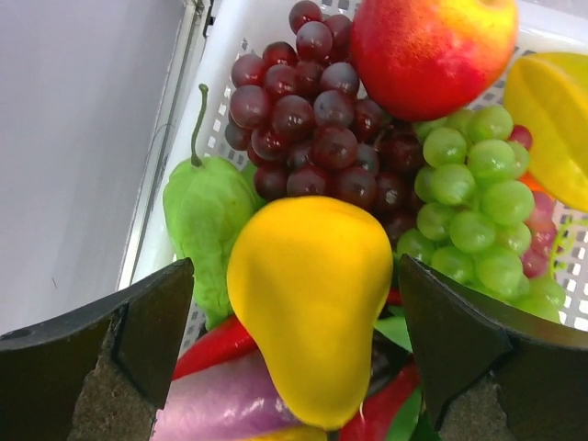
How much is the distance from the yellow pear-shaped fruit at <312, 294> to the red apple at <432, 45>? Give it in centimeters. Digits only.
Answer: 11.3
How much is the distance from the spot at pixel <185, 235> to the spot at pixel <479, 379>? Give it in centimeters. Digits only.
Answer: 12.8
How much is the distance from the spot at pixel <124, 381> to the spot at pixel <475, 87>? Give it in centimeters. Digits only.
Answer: 17.3
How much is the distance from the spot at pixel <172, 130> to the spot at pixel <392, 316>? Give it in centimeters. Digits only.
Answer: 28.4
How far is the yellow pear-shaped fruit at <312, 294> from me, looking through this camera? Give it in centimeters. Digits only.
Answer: 12.3
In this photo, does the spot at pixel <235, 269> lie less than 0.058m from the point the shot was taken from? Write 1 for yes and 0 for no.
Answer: 0
